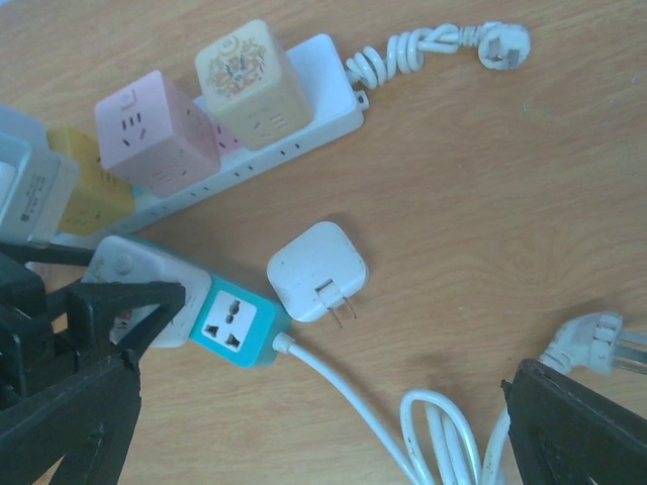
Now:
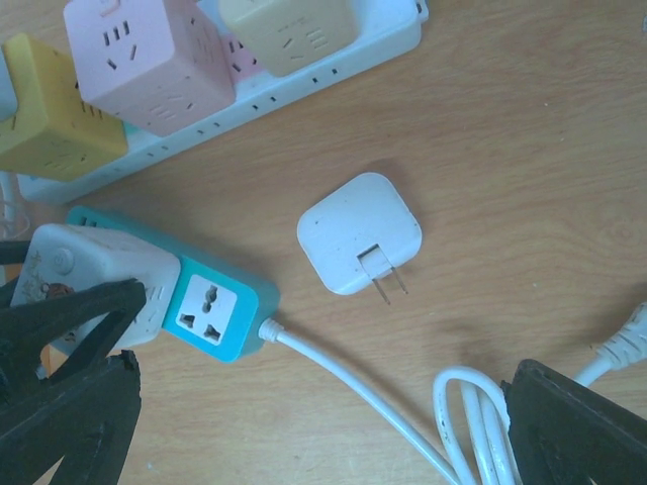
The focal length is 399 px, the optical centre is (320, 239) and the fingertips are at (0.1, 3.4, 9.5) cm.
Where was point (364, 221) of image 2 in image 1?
[320, 260]
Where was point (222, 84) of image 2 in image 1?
[210, 156]
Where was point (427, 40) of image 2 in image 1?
[368, 122]
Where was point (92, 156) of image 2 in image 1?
[105, 214]
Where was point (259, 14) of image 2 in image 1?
[233, 106]
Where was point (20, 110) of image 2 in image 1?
[55, 178]
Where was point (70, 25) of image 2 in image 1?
[98, 117]
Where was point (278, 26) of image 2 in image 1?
[248, 114]
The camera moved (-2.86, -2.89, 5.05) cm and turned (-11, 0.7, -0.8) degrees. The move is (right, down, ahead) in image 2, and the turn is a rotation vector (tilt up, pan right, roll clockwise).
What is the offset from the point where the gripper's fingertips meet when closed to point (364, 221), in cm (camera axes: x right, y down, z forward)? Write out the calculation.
Match in image 1: (320, 260)
Lens distortion: small
With the camera's turn undone = (320, 260) rotated by (11, -0.7, 0.8) degrees = (315, 183)
Disparity in x = 315 - 364 = -49 px
Pixels from centre = 315 - 320 = -5 px
Depth = (focal length * move right - pixels from centre * move ahead) / disparity = (399 * (-2.86) - (-5) * 5.05) / (-49) = (-1141.14 - (-25.25)) / (-49) = -1115.89 / (-49) = 22.8 cm
Right of the camera = (x - centre x) * depth / focal length = (364 - 320) * 22.8 / 399 = 2.5 cm
Down from the camera = (y - centre y) * depth / focal length = (221 - 239) * 22.8 / 399 = -1.0 cm
From the fingertips = (right, down, depth) - fingertips = (2.5, -1.0, 22.8) - (0.1, 3.4, 9.5) = (2.4, -4.4, 13.3) cm
Between the fingers? no
